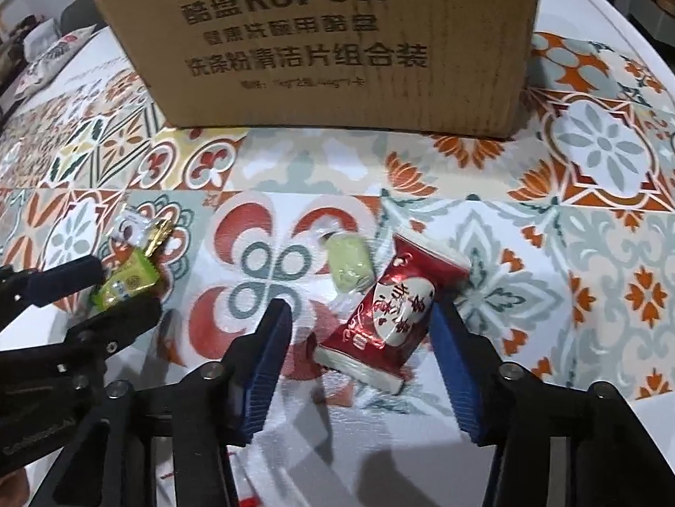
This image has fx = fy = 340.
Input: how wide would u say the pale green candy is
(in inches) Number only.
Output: 0.7
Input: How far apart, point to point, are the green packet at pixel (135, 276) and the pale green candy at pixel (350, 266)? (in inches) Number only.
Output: 4.6
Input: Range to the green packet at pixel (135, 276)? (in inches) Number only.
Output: 5.8
